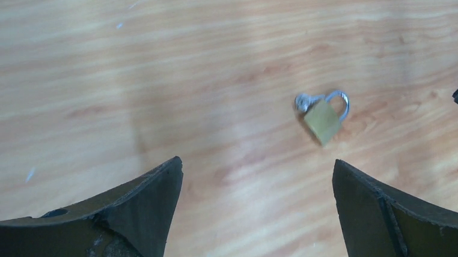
Q: which way to nudge the arm for the small brass padlock at [323, 120], left or right
a. left
b. right
A: b
